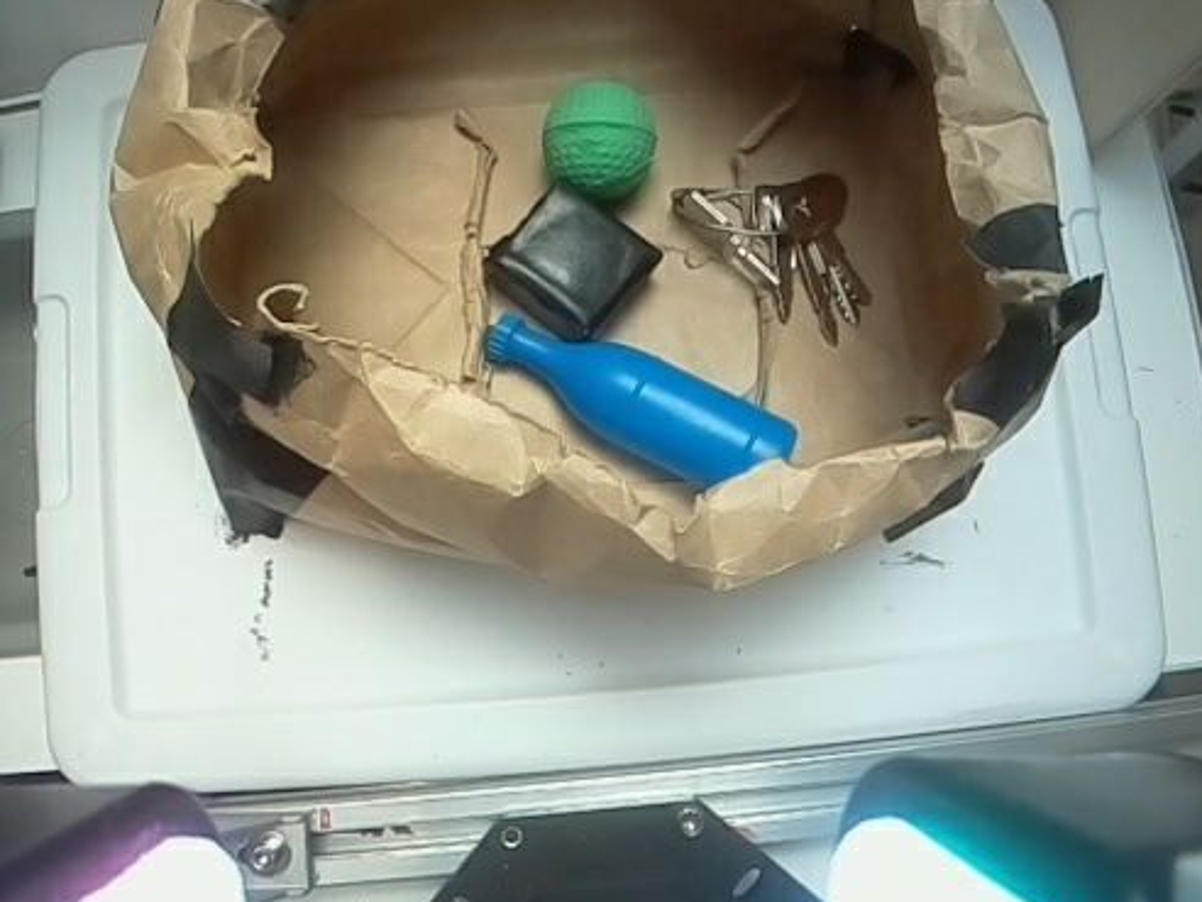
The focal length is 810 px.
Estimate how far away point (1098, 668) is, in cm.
28.3
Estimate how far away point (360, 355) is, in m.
0.176
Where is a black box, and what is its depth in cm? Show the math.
Position in the image: (572, 257)
Edges: (521, 223), (623, 307)
Size in pixels = sqrt((623 - 521)^2 + (307 - 223)^2) = 132 px
Physical size ≈ 4.6 cm
Distance from the camera = focal length * physical size / size in pixels = 810 * 4.6 / 132 = 28.2 cm
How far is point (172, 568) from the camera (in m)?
0.295
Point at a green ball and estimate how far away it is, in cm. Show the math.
Position in the image: (602, 135)
Edges: (599, 81), (599, 201)
Size in pixels = 201 - 81 = 120 px
Physical size ≈ 4.0 cm
Distance from the camera = focal length * physical size / size in pixels = 810 * 4.0 / 120 = 27.0 cm
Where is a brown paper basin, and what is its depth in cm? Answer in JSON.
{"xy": [572, 477], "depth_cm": 17.7}
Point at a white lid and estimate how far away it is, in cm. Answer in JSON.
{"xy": [572, 661], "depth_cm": 28.8}
